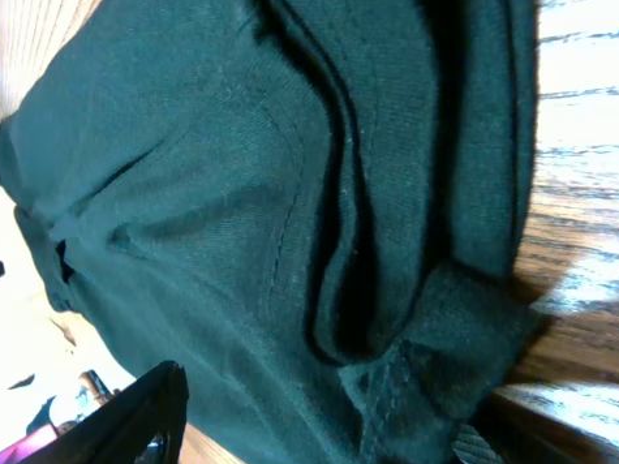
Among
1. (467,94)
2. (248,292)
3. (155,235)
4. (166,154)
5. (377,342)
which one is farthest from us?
(155,235)

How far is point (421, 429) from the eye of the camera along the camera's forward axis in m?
0.082

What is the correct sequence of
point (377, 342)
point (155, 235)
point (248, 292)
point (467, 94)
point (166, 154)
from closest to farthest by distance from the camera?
point (467, 94) < point (377, 342) < point (248, 292) < point (166, 154) < point (155, 235)

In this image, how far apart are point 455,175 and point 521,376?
0.127 feet

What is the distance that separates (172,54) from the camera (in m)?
0.118

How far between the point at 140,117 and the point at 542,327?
13.4 centimetres

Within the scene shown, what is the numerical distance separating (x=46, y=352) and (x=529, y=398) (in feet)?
3.631

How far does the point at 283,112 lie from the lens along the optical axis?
93mm

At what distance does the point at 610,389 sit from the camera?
0.217 feet

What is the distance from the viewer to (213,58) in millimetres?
105

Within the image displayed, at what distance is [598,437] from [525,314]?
0.077ft

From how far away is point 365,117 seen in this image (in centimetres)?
8.0

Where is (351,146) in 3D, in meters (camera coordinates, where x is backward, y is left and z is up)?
(-0.083, -0.008, 0.017)

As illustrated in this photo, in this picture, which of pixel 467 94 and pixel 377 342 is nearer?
pixel 467 94

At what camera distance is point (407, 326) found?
8.5cm

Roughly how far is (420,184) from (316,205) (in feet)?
0.082

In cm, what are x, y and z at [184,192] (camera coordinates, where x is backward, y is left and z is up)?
(-13.6, 4.0, 1.3)

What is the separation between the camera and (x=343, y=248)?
9.2 centimetres

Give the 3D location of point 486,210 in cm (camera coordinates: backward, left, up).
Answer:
(-7.0, -2.9, 0.4)

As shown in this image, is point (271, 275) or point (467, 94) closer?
point (467, 94)

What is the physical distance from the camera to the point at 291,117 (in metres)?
0.091

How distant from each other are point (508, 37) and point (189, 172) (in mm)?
97
